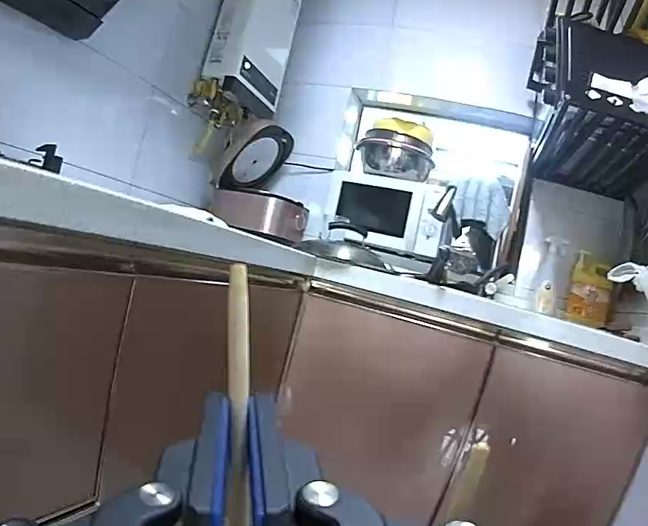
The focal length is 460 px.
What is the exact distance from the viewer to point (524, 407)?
890 mm

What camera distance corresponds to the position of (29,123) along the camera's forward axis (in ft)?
2.69

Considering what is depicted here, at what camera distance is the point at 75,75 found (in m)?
0.91

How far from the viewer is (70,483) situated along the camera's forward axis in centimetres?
42.2

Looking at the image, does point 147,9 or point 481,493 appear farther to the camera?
point 147,9

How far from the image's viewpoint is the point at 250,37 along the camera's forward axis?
1.35 meters

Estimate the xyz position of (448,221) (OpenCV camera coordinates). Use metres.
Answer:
(0.368, -0.120, 1.294)

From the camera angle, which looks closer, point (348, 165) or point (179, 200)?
point (179, 200)

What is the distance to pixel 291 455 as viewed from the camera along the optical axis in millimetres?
95

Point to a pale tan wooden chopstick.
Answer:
[237,349]

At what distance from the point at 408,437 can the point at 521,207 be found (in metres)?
0.88

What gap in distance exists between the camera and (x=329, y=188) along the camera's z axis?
1.64 metres

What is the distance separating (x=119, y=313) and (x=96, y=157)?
0.76 metres

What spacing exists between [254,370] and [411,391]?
0.35m

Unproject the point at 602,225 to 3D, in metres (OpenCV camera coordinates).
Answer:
(0.977, -0.138, 1.364)

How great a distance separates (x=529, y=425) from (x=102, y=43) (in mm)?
1359

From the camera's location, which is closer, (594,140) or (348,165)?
(594,140)

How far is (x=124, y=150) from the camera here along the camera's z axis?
3.727ft
